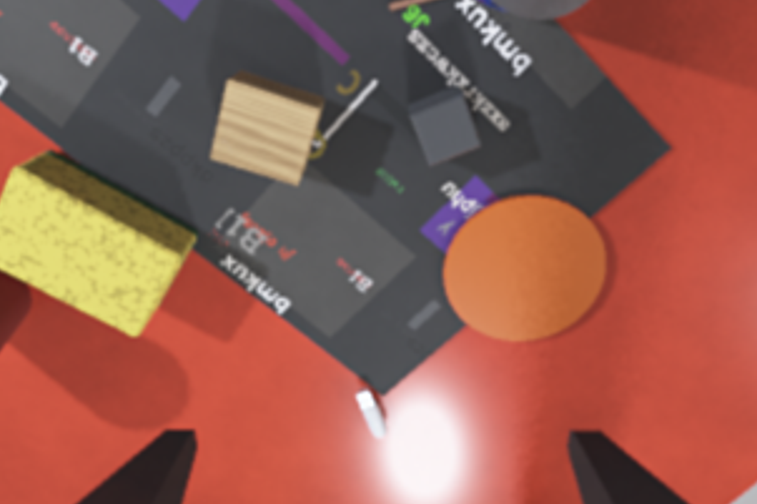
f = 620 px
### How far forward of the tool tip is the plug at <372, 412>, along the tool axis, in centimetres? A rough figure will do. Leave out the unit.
25

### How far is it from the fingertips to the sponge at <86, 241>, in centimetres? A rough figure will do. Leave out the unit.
28

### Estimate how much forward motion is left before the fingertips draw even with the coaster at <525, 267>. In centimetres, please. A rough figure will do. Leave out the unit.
26

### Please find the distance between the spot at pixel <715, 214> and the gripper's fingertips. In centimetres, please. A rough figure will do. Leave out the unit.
34

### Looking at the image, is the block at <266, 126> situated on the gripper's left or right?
left

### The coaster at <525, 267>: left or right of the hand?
right

